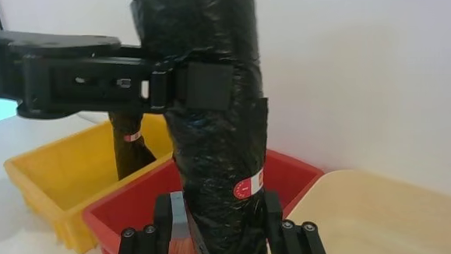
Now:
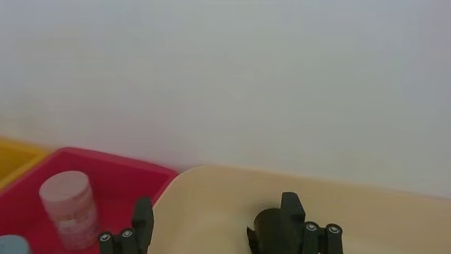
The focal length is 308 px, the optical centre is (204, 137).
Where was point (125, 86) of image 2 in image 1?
[287, 87]
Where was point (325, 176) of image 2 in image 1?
out of view
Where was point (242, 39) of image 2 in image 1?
[424, 52]
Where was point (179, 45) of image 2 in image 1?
[352, 53]
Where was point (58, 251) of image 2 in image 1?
hidden
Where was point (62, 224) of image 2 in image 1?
hidden
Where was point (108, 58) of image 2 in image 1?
[277, 60]
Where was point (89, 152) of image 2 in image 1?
hidden
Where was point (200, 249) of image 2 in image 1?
[335, 248]
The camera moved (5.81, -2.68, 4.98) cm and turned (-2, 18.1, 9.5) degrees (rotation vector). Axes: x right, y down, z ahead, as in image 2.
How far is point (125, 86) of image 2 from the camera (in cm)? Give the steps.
Match in image 1: (287, 87)
Lens distortion: small
Without the rotation = (287, 87) rotated by (2, -18.1, -9.5) degrees = (178, 73)
Disparity in x = 178 - 125 = 53 px
Pixels from centre = 178 - 204 = -26 px
Depth = (focal length * move right - pixels from centre * move ahead) / disparity = (308 * 5.81 - (-26) * 4.98) / 53 = (1789.48 - (-129.48)) / 53 = 1918.96 / 53 = 36.2 cm
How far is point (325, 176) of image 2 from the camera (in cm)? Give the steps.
Match in image 1: out of view, so can't triangulate
Depth by eye ≈ 33.0 cm
